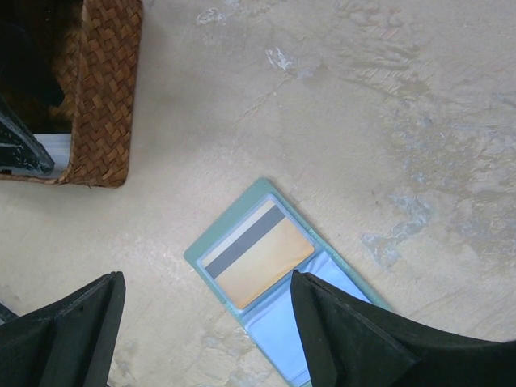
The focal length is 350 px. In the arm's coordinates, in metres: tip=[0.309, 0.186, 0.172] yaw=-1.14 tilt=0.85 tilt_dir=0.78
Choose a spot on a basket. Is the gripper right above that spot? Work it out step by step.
Basket: pixel (86, 38)
Spot straight below the gripper: (275, 249)
Error right in the picture ≈ -0.127 m
Error up in the picture ≈ 0.165 m
Picture right, in the arm's axes = (cos(yaw), sin(yaw)) = (cos(-1.14), sin(-1.14)) = (0.418, -0.909)
Picture up, in the arm's axes = (-sin(yaw), cos(yaw)) = (0.909, 0.418)
Move = error right × picture right + error up × picture up = -0.127 × (0.418, -0.909) + 0.165 × (0.909, 0.418) = (0.097, 0.184) m
Target = tip + move = (0.309, 0.186) + (0.097, 0.184) = (0.406, 0.370) m
Length of the move = √(0.097² + 0.184²) = 0.208 m
Lined up (within 0.02 m)? 0.208 ≥ 0.02, so no
